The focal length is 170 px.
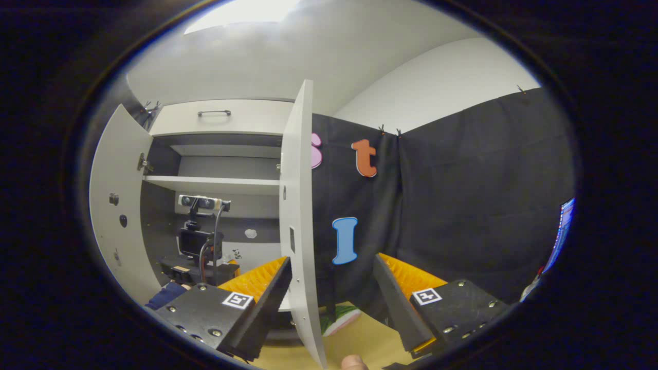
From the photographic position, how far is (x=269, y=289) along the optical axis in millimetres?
85

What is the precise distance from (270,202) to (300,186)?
58.1 cm

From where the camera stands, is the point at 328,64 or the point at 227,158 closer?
the point at 227,158

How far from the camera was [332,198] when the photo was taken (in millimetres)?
878

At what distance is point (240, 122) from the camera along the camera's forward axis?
0.40 m

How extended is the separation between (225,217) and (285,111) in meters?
0.56

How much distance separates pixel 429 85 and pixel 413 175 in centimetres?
83.7

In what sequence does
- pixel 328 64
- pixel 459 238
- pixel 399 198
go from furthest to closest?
pixel 328 64 > pixel 399 198 > pixel 459 238

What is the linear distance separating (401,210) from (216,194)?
1048 millimetres

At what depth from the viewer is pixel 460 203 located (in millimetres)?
647

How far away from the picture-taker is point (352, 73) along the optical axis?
132.7 cm

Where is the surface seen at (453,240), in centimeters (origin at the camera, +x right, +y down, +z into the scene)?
(64.3, 30.8, 65.0)

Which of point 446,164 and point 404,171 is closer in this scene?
point 446,164

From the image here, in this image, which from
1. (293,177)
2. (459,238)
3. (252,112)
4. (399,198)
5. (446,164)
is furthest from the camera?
(399,198)

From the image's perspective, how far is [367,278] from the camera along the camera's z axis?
929 mm

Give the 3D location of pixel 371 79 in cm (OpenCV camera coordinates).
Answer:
(45.6, -135.9, 141.1)

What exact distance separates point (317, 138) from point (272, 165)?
12.92 inches

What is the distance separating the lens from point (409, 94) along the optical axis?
104.1cm

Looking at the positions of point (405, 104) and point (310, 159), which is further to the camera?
point (405, 104)

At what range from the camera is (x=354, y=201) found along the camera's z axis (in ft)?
3.02

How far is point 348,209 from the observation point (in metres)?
0.91

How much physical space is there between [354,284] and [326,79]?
6.976ft

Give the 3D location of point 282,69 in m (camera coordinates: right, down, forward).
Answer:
(-0.478, -1.369, 1.203)
